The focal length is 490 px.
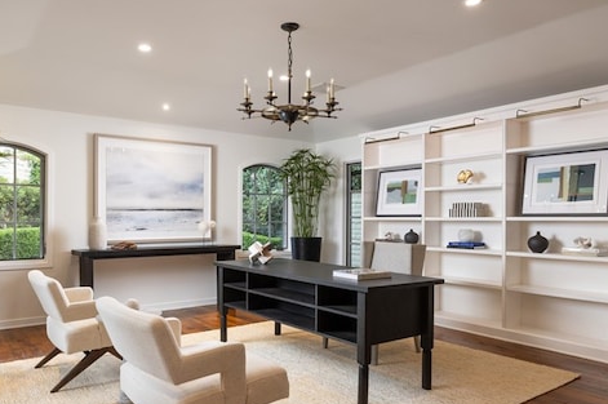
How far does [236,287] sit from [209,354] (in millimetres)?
2190

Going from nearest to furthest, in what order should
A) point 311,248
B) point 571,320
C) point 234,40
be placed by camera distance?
point 234,40 < point 571,320 < point 311,248

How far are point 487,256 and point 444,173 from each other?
3.60 ft

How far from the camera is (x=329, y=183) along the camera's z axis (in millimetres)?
7536

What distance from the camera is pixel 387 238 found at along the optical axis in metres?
6.34

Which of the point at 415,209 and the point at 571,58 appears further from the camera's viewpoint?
the point at 415,209

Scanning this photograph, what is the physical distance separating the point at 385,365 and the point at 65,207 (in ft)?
12.9

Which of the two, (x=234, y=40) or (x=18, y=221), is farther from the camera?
(x=18, y=221)

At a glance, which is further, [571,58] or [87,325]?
[571,58]

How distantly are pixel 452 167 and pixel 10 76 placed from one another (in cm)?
481

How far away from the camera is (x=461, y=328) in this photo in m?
5.36

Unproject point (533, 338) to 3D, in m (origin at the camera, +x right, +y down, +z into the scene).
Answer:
(2.17, 1.30, 4.75)

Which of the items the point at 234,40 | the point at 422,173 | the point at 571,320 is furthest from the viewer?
the point at 422,173

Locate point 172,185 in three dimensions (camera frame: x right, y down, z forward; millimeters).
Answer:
(-1727, -218, 6290)

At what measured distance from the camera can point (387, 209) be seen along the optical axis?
637 cm

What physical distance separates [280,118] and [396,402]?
6.97 feet

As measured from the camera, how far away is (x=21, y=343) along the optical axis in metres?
4.43

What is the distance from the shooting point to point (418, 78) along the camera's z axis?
200 inches

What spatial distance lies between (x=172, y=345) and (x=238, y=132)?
514 centimetres

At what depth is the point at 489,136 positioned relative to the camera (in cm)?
553

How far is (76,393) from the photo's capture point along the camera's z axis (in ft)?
10.5

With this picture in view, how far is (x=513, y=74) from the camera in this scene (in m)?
4.73

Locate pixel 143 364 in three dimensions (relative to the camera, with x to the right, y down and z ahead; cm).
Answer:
(-76, 77, 223)
